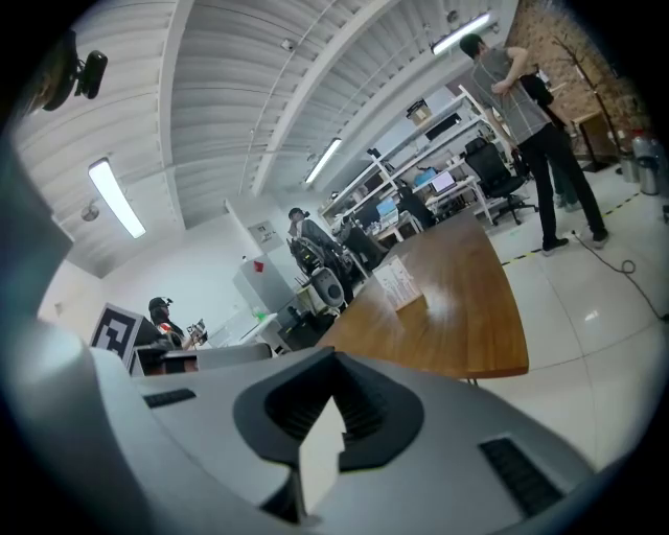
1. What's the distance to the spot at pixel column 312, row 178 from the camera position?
306.8 centimetres.
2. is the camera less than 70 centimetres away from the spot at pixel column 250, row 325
No.
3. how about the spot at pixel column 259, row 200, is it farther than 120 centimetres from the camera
Yes.
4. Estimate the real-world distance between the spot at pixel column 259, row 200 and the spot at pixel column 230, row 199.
58.4 centimetres.
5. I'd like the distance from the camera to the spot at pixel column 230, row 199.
258.0 centimetres.
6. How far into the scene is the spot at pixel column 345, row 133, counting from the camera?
272.5 centimetres.
